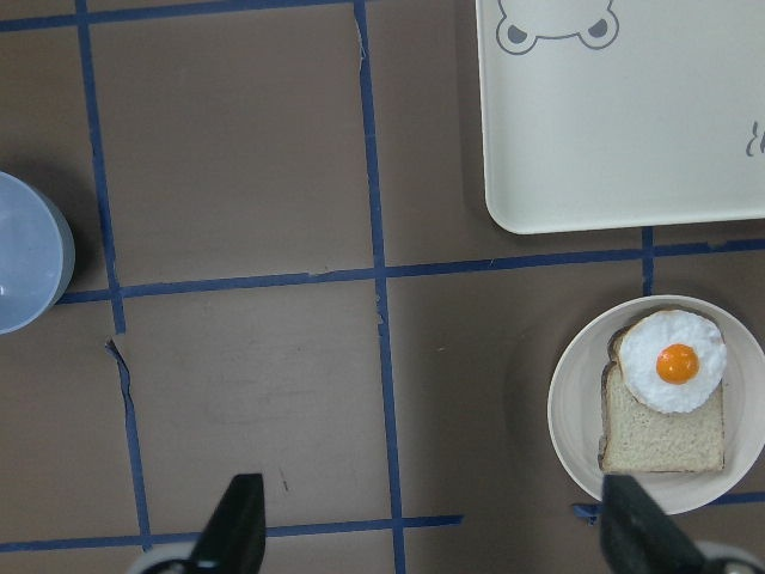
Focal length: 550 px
Q: In this image, how far are the gripper's fingertips from the plate @ [575, 421]? Answer in centimeters.
A: About 39.0 cm from the plate @ [575, 421].
